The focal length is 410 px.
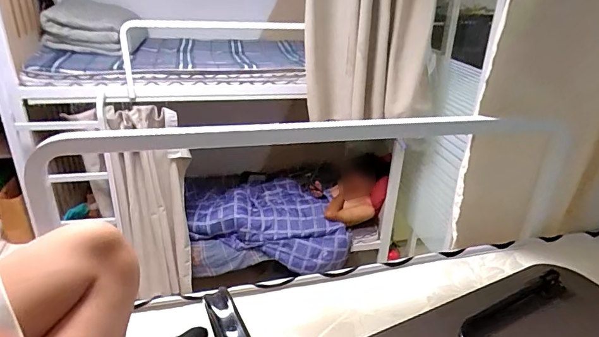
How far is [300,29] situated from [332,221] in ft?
3.697

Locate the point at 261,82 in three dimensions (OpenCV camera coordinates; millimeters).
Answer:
(-190, -432, 2088)

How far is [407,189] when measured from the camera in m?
2.549

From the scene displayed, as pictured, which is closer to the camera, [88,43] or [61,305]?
[61,305]

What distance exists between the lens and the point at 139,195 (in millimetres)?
2154

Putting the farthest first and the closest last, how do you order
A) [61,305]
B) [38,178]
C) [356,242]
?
1. [356,242]
2. [38,178]
3. [61,305]

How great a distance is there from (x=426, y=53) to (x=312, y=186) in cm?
109.0

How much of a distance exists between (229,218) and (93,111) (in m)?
0.890

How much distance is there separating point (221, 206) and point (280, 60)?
102.4 cm

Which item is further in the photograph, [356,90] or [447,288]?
[356,90]

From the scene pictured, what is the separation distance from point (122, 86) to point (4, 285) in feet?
5.887

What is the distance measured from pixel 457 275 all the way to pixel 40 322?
60.5cm

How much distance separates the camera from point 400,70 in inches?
88.46

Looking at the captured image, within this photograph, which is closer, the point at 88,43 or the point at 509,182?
the point at 509,182

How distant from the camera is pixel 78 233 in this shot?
469 mm

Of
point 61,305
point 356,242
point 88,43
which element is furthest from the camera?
point 356,242

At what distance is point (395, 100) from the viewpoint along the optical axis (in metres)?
2.378

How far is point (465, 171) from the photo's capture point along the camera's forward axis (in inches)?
31.18

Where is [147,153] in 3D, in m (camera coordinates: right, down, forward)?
(-0.763, -0.075, 2.075)

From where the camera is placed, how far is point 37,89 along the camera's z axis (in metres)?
2.031

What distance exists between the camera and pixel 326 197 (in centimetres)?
267.4

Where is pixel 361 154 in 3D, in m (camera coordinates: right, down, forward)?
(0.375, -0.086, 2.493)

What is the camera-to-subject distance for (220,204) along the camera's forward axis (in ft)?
7.993
